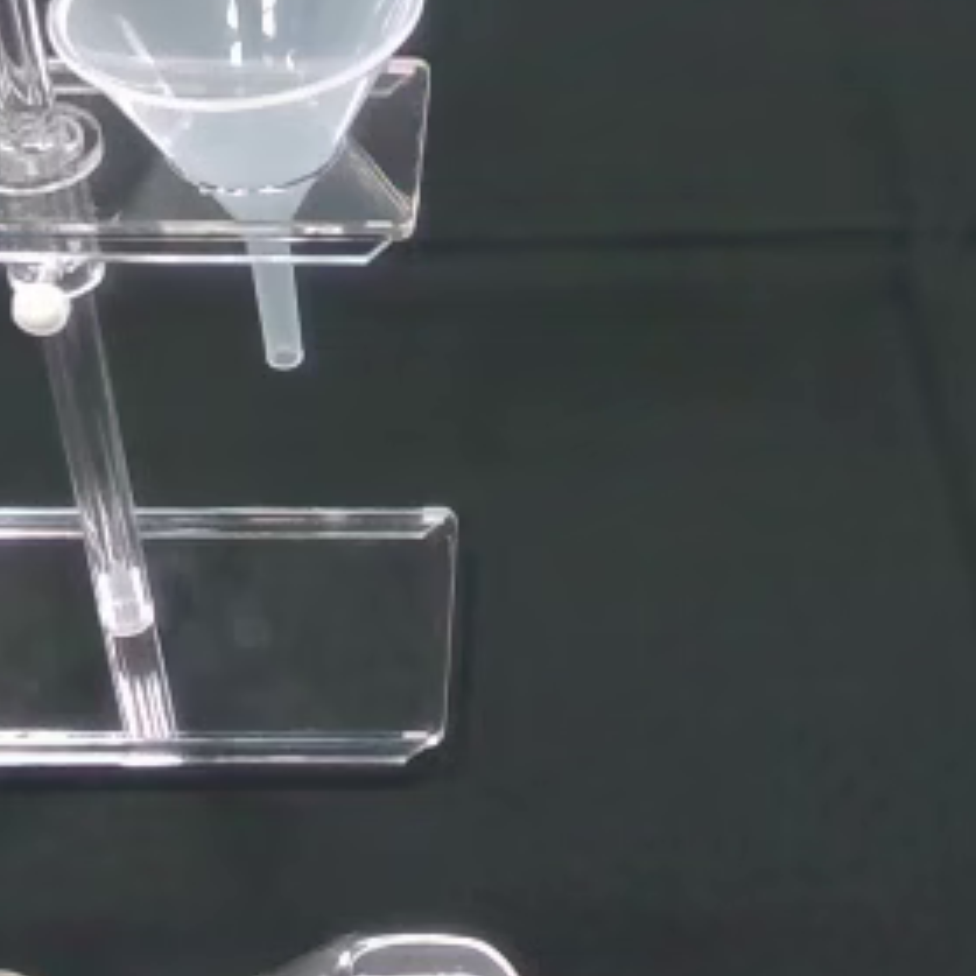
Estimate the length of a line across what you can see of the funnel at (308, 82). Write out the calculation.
True size ~ 7.0 cm
Edge pixels: (180, 170), (423, 4)
Size in pixels = sqrt((423 - 180)**2 + (170 - 4)**2) = 294 px
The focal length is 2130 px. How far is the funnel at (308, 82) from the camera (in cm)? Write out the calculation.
Distance from the camera = focal length * true size / size in pixels = 2130 * 7.0 / 294 = 50.7 cm
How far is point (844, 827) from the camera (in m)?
0.60
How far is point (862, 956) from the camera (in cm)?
57.0
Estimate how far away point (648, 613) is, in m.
0.66
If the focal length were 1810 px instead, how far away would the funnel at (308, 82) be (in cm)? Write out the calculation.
Distance from the camera = focal length * true size / size in pixels = 1810 * 7.0 / 294 = 43.1 cm
